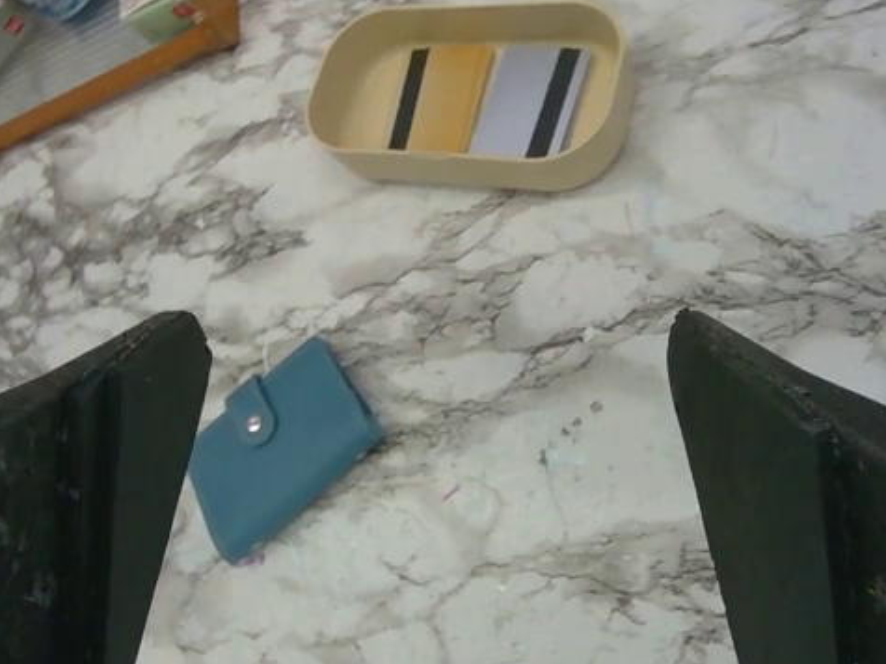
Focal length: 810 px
Question: Estimate the teal-blue leather-like folding card holder's real width, not how big it looks in the image. [cm]
Answer: roughly 10.5 cm

Question: Give me the depth of the teal-blue leather-like folding card holder. [cm]
Answer: roughly 42.6 cm

